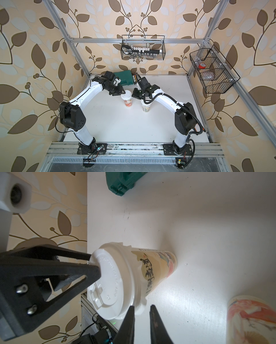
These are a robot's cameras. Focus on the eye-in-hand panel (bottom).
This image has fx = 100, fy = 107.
[request] Which horizontal and vertical shift centers the end effector on the green-beige cup at (251, 317) (centimetres)?
[reply] Approximately 12.6 centimeters right and 2.1 centimeters down.
[request] How far does the TCP still need to travel forward to reach the level of the green-beige cup at (251, 317) (centimetres)?
[reply] Around 0.8 centimeters forward.
